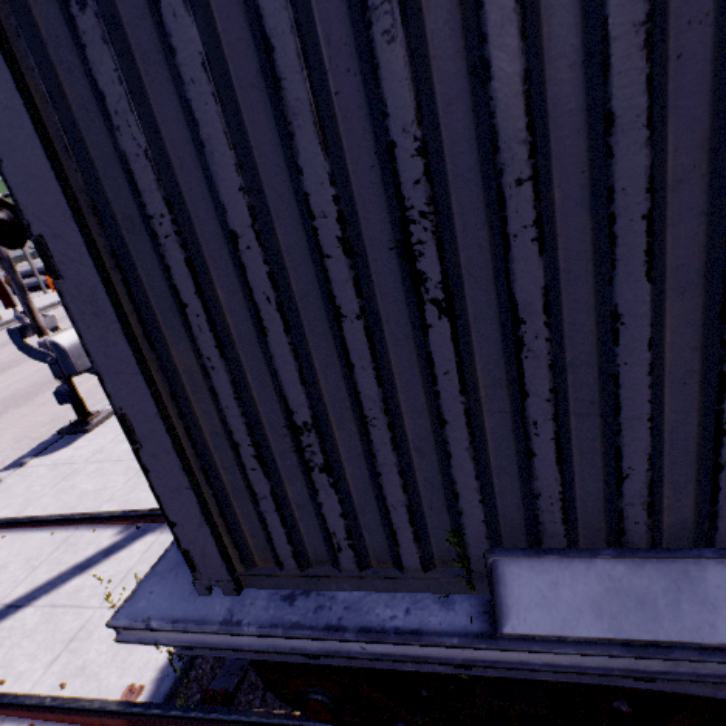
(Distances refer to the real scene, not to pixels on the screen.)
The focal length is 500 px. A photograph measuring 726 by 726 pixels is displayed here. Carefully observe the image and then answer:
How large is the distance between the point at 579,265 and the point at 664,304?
268 millimetres

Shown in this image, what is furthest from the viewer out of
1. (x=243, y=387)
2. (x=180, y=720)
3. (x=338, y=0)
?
(x=180, y=720)

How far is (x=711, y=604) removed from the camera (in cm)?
159

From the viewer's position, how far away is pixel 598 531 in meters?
1.77

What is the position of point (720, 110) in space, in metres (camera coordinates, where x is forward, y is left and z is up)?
(1.18, -0.87, 0.61)

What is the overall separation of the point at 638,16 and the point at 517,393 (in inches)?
40.4

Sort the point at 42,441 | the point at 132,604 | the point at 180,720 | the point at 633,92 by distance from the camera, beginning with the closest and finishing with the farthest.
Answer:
1. the point at 633,92
2. the point at 132,604
3. the point at 180,720
4. the point at 42,441

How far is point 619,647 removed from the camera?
166 centimetres

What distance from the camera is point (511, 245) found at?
55.6 inches

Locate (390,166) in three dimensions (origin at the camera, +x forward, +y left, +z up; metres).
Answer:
(1.41, -0.08, 0.56)

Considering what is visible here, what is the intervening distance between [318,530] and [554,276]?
1.40m

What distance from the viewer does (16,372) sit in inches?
600

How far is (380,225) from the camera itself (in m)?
1.52

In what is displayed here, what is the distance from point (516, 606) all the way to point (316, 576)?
33.6 inches

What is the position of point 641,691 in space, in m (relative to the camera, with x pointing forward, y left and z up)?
(1.97, -1.15, -1.35)

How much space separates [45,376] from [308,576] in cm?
1450

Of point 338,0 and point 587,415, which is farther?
point 587,415

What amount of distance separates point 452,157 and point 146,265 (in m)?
1.11

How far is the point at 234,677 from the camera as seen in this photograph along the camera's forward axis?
3.63 m

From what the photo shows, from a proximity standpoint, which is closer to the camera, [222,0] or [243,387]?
[222,0]

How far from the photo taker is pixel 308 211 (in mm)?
1522

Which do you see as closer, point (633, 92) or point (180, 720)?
point (633, 92)

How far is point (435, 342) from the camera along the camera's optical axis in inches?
62.7
